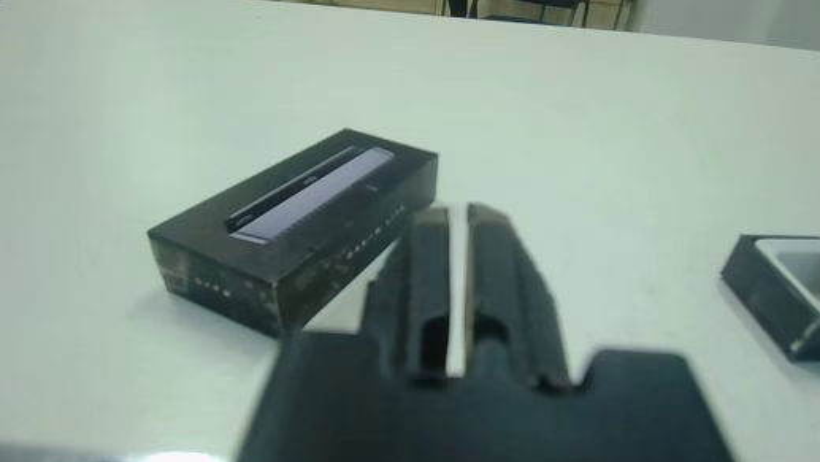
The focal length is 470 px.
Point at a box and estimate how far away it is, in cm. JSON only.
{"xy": [260, 253], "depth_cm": 15.6}
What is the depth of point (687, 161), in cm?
30.7
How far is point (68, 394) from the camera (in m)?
0.13
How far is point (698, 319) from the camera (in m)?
0.18
